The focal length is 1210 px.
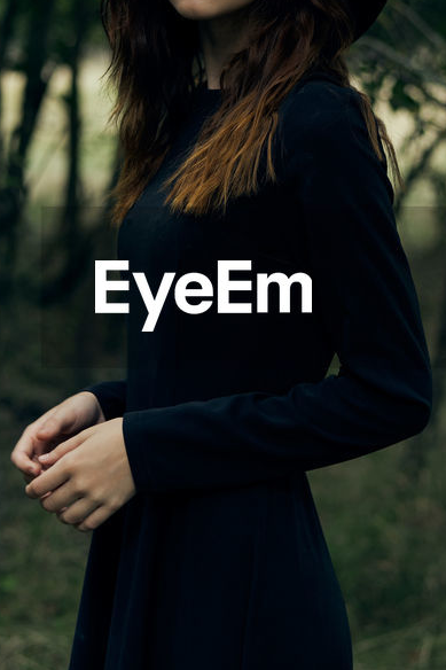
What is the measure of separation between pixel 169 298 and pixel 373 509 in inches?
155

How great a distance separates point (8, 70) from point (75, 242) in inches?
88.3

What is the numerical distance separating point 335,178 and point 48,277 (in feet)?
23.7

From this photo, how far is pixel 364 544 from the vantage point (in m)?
4.94

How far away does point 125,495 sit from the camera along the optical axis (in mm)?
1514

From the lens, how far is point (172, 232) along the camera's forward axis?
1590 mm

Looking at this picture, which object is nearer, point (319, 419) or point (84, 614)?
point (319, 419)

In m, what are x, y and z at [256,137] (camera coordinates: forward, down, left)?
(1.51, -0.25, -0.04)

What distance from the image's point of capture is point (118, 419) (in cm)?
154

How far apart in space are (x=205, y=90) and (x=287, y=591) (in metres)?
0.72

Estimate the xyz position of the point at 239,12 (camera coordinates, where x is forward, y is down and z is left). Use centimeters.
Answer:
(166, -45, -2)

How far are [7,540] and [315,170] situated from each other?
13.0 ft

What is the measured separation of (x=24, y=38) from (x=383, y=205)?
7270mm

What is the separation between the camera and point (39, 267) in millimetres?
9121

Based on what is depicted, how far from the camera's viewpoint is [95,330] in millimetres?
6951

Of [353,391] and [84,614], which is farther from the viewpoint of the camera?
[84,614]

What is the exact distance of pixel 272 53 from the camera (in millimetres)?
1572

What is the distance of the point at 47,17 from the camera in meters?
6.19

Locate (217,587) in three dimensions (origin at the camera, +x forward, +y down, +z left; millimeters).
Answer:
(1588, 329, 8)

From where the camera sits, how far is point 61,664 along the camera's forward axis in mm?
3994
